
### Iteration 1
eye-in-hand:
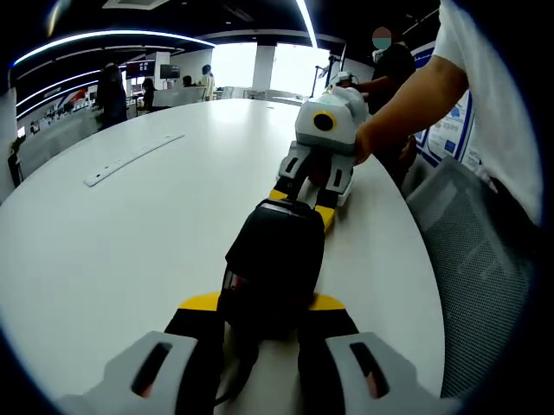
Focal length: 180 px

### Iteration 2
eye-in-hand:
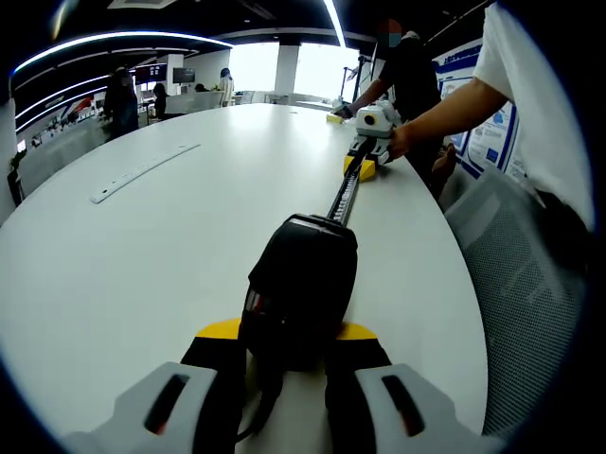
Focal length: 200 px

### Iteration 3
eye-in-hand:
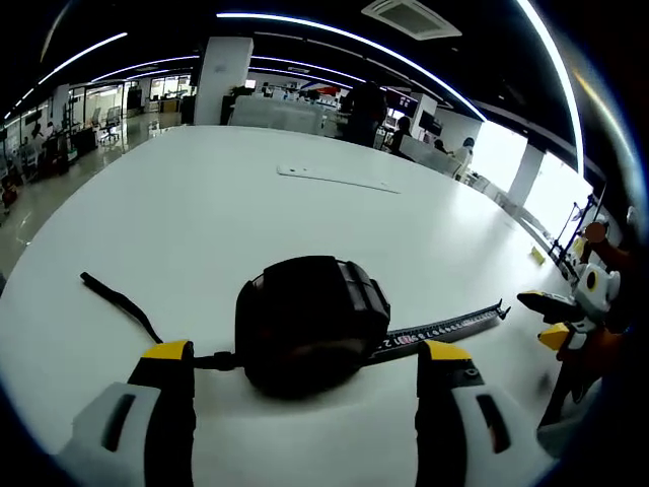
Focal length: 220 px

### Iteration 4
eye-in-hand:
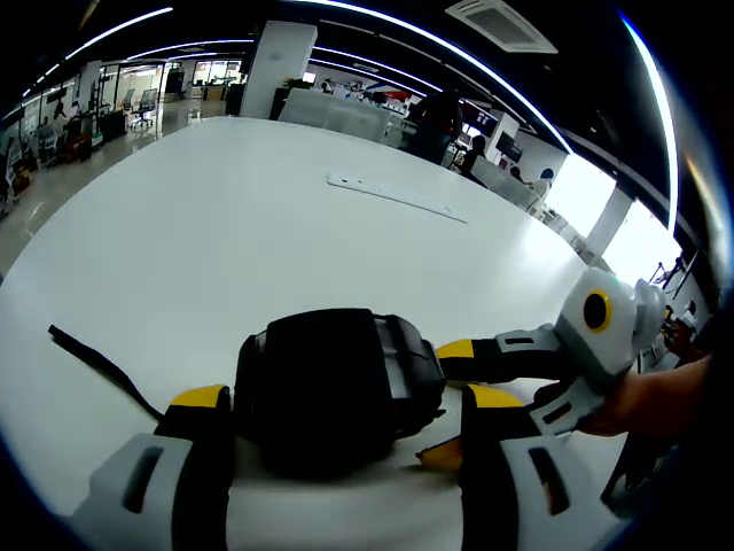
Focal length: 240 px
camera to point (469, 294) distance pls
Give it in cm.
26.5 centimetres
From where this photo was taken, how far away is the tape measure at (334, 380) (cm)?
6.7 centimetres
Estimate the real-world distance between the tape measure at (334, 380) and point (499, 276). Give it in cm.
35.4 centimetres
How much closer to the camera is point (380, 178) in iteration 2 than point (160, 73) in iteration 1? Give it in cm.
195.9 centimetres
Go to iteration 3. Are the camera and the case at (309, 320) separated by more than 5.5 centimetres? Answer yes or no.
Yes
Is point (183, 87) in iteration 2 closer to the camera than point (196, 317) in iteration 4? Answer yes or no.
No
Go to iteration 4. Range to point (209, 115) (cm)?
338.8 centimetres
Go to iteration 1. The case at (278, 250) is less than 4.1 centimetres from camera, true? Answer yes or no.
No
